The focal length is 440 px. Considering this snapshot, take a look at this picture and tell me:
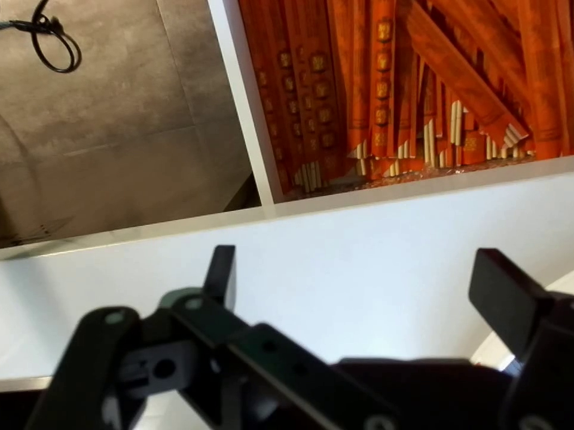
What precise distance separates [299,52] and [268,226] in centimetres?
20.1

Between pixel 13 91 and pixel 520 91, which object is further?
pixel 13 91

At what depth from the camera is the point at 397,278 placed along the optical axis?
1.264ft

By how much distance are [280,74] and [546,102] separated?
0.841ft

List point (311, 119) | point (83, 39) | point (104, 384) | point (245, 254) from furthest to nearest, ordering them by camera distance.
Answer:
point (83, 39)
point (311, 119)
point (245, 254)
point (104, 384)

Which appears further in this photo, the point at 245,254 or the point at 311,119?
the point at 311,119

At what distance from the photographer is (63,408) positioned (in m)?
0.08

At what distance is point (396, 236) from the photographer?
0.37 m

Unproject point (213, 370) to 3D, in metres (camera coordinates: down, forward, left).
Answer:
(0.036, 0.100, 0.017)

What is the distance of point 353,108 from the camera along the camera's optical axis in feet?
1.54

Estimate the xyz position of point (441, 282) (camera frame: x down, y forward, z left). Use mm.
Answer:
(58, 381, -132)

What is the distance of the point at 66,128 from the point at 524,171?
96.6cm

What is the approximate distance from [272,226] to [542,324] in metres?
0.29

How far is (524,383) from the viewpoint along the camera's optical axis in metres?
0.08

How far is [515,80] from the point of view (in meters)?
0.41

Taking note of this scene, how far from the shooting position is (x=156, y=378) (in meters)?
0.11

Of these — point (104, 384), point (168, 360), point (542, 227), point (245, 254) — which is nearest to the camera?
point (104, 384)

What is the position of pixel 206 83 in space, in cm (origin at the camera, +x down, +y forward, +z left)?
(-27.4, 90.7, 16.8)

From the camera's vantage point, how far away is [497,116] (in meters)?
0.44

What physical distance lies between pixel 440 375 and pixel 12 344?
21.34 inches

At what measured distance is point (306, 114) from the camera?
1.604 feet

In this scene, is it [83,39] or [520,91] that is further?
[83,39]

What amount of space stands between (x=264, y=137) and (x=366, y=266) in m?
0.18
